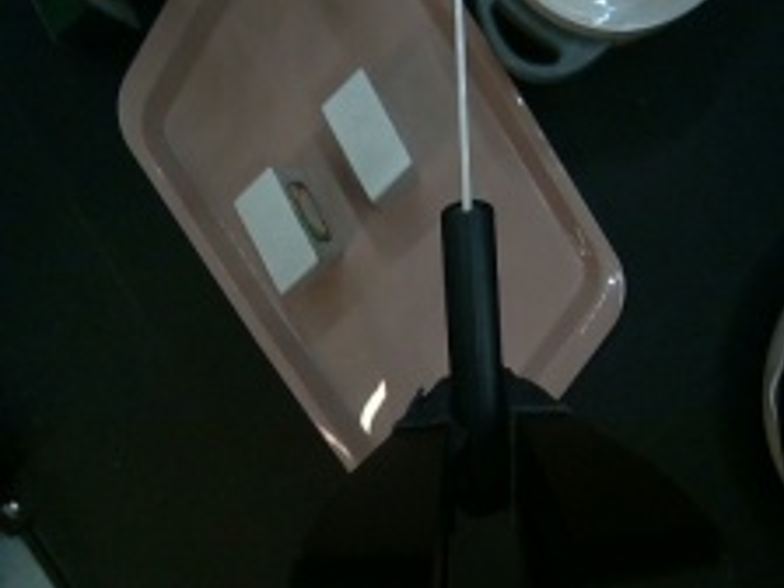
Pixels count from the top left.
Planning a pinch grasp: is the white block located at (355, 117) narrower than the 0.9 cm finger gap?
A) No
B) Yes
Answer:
A
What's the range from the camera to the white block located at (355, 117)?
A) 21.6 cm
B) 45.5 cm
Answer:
A
